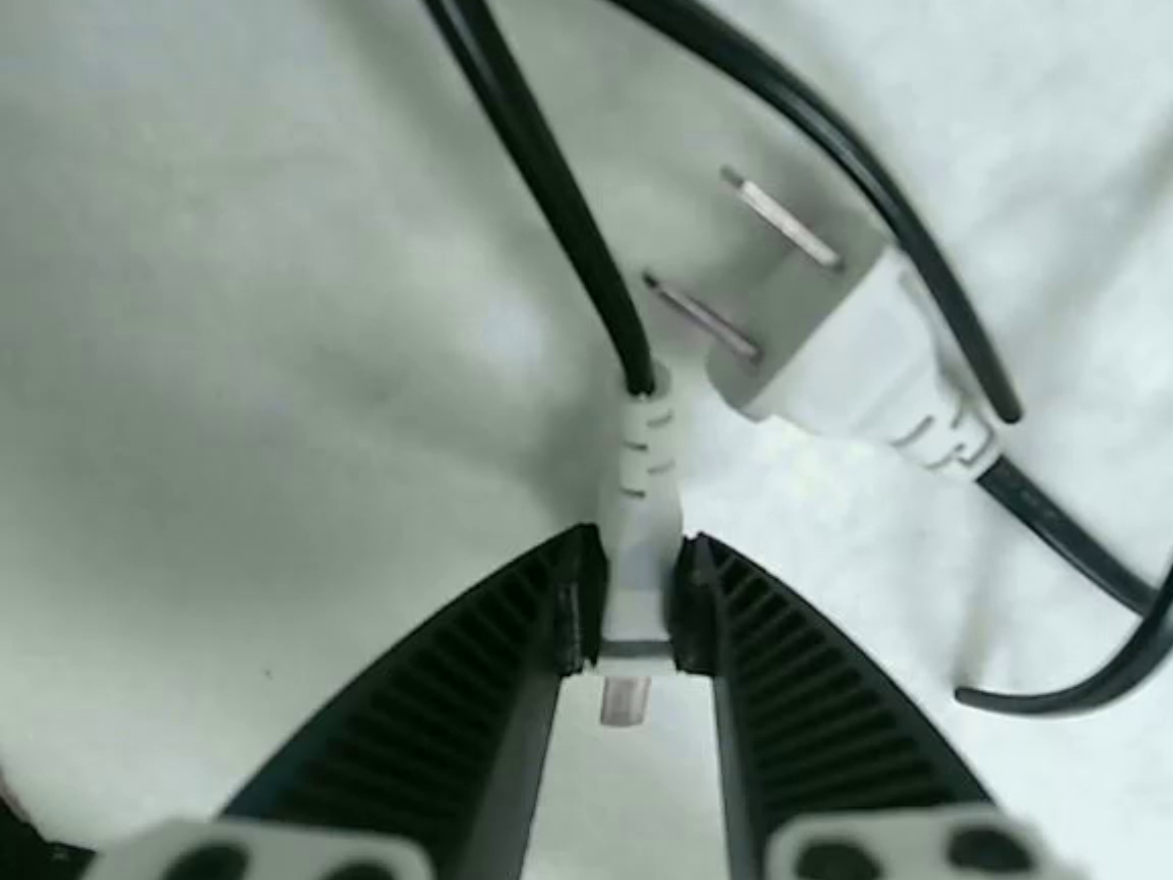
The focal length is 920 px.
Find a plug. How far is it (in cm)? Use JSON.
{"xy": [829, 345], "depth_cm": 9.7}
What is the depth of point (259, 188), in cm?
10.2
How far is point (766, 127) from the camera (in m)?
0.099
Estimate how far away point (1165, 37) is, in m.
0.093
